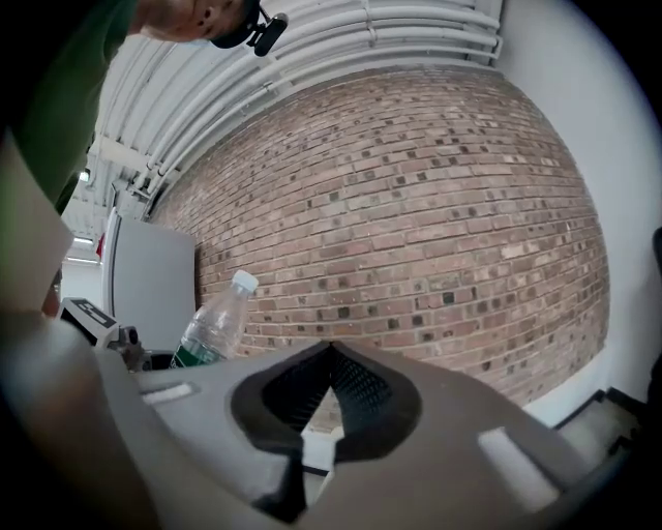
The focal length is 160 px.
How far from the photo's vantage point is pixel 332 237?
605mm

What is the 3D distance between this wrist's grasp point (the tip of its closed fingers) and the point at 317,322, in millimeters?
518

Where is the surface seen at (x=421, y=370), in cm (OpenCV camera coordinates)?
(4.2, 5.0, 6.1)

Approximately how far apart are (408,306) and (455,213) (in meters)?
0.38

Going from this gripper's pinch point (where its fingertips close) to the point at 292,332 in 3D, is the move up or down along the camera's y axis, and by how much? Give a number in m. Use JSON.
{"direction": "down", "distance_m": 0.232}

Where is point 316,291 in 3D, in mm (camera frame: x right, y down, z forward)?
(-68, 103, 605)

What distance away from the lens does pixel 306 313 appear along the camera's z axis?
608 mm

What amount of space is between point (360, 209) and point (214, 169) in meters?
1.26

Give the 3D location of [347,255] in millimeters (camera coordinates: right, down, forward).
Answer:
(51, -38, 581)

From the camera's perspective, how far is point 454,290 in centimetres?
45.5

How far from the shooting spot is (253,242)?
2.385ft

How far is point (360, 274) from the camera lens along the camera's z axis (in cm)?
55.9

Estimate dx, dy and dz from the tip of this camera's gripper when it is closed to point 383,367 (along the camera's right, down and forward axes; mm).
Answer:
(31, -4, -41)

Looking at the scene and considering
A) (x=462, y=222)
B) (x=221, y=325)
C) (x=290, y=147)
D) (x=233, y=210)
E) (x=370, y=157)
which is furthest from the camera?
(x=233, y=210)

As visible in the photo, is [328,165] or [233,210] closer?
[328,165]

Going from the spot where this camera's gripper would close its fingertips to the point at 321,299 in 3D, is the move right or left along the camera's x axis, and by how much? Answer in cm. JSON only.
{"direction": "left", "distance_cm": 4.0}

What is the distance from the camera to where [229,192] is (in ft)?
2.79

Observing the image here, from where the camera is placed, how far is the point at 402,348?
488mm

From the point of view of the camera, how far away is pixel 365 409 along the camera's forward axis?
61 millimetres

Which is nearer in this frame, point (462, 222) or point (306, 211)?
point (462, 222)

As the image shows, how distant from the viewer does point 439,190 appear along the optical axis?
19.52 inches

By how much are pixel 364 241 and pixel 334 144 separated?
0.52 meters

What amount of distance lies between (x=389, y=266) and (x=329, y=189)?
1.318ft

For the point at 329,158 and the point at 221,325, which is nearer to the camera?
the point at 221,325

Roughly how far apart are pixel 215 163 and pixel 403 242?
1.52 m

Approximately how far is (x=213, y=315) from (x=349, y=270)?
474mm

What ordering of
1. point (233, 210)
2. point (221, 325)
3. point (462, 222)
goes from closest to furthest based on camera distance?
1. point (221, 325)
2. point (462, 222)
3. point (233, 210)
